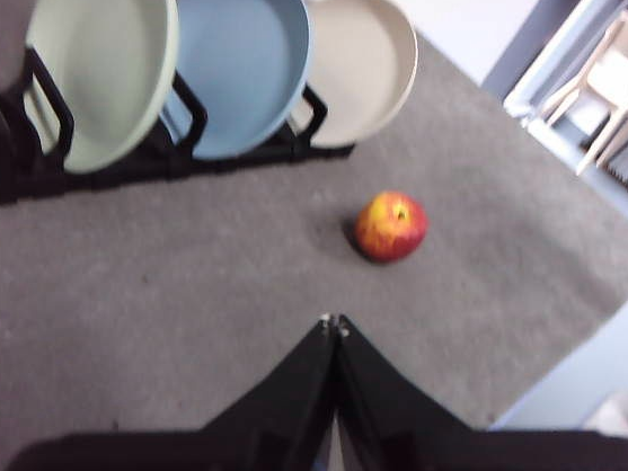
The distance from the camera to the spot at <191, 420> comes out to three hundred sixty-six millimetres.
Between the spot at <549, 338> and the spot at <424, 418>, the distance is five hundred seventy-nine millimetres.
Of the spot at <279, 357> and the spot at <424, 418>, the shallower in depth is the spot at <424, 418>.
The straight-line distance between the spot at <191, 420> and the spot at <394, 299> is two hundred forty-three millimetres.
